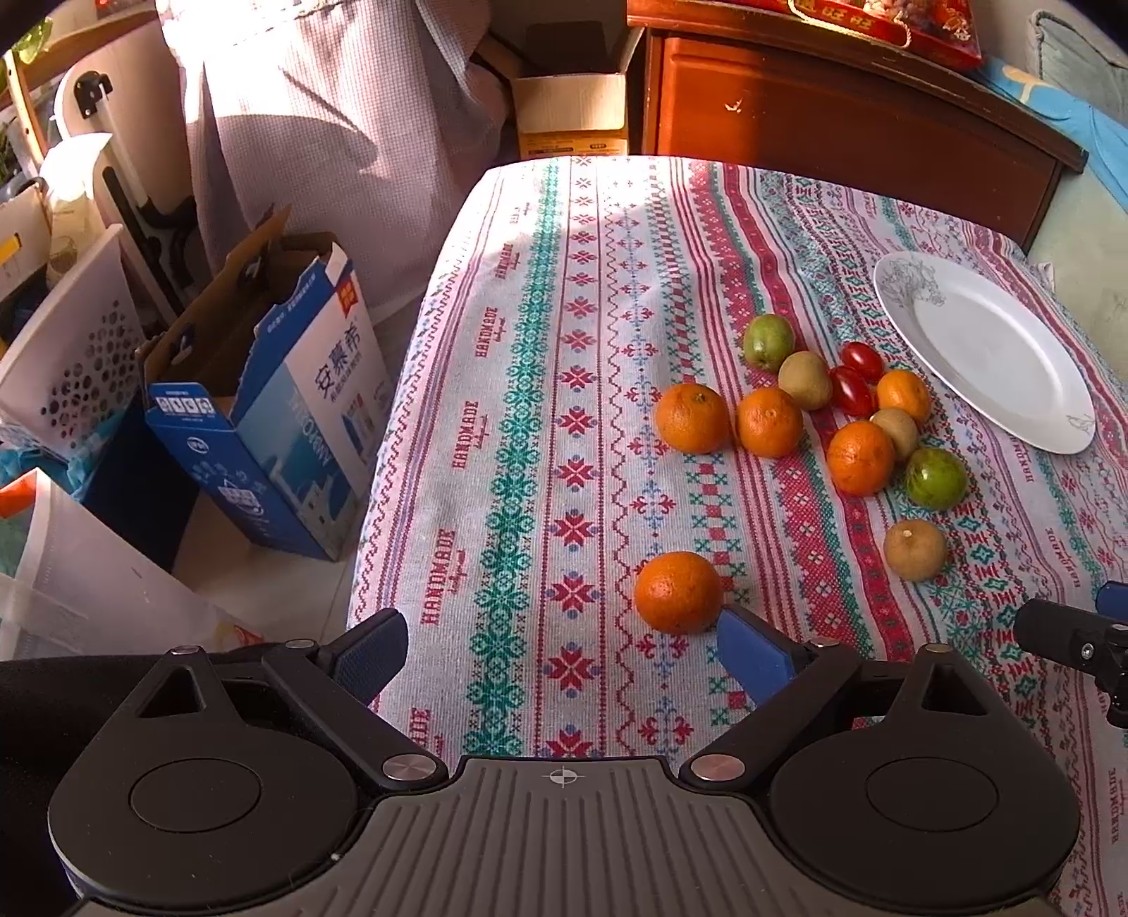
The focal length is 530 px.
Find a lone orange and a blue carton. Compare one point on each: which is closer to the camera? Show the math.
Lone orange: pixel (678, 591), depth ≈ 16.2 cm
Blue carton: pixel (281, 394), depth ≈ 41.6 cm
Compare the depths: 16.2 < 41.6
Closer to the camera: lone orange
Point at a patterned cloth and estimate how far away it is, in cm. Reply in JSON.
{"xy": [564, 352], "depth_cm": 26.5}
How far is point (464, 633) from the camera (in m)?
0.176
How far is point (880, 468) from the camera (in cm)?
19.7
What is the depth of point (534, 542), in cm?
20.2
